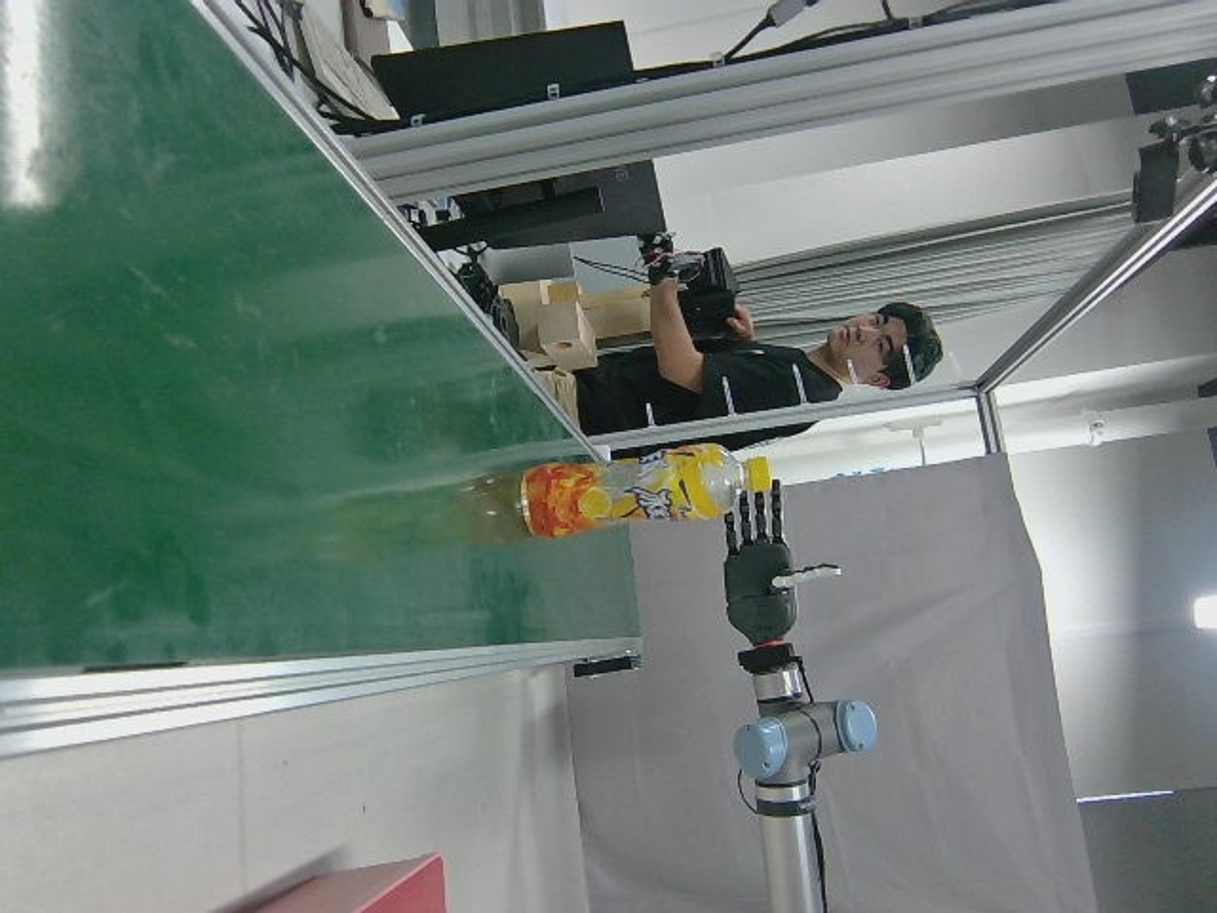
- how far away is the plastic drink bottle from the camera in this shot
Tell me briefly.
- Around 31.6 in.
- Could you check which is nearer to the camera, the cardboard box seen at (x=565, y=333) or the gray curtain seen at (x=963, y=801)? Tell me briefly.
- The gray curtain, by the look of it.
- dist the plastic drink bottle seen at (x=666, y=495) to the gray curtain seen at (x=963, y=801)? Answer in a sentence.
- My estimate is 45.9 in.
